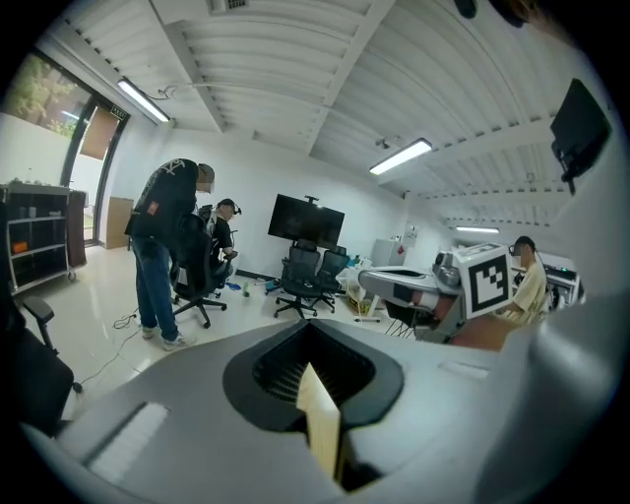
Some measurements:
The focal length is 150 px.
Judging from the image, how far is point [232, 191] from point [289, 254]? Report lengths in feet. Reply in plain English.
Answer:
They're about 5.5ft apart.
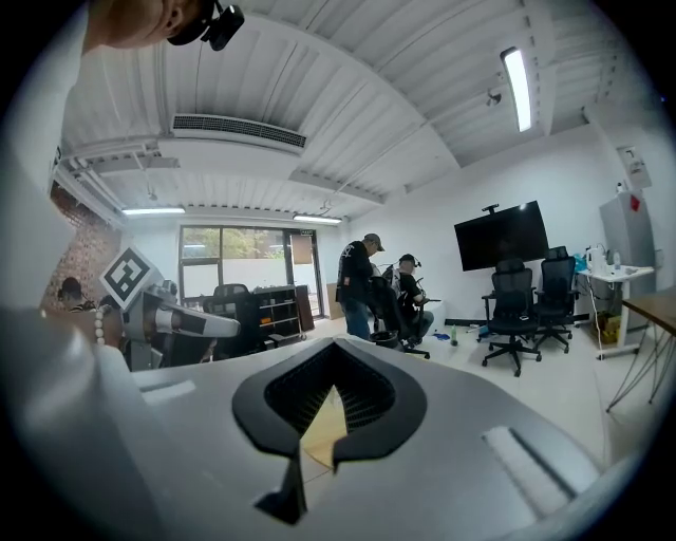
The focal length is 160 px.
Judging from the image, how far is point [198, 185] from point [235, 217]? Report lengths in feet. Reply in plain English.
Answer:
They're about 3.7ft apart.
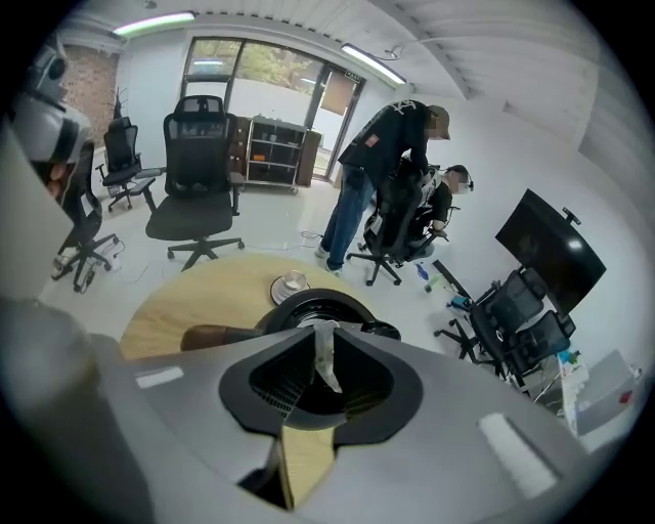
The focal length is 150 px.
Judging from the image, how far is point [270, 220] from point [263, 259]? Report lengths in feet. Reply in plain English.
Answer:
They're about 5.2ft apart.
